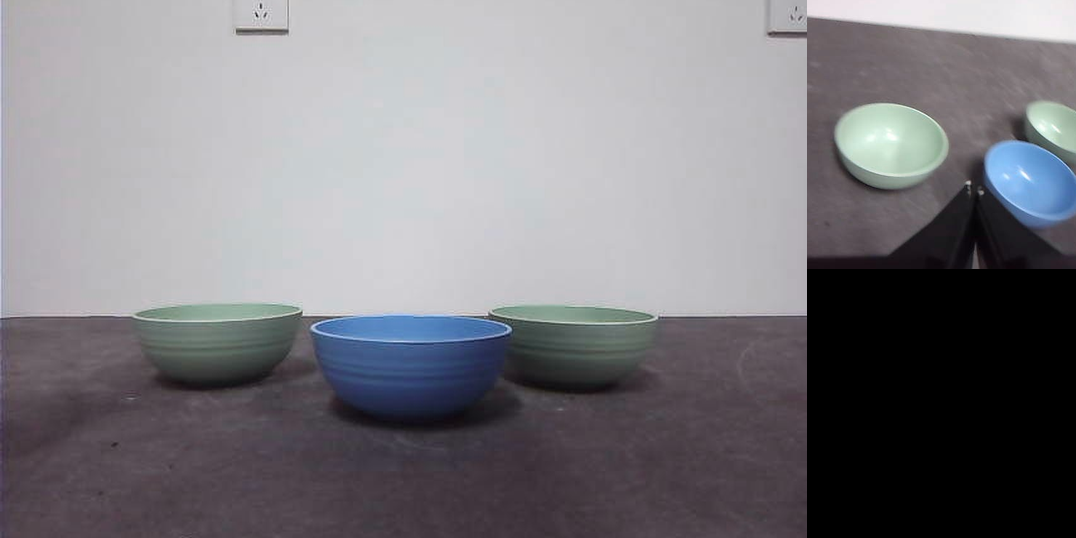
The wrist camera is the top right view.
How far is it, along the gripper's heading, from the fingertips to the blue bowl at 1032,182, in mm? around 319 mm
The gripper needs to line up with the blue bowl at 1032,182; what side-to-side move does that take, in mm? 87 mm right
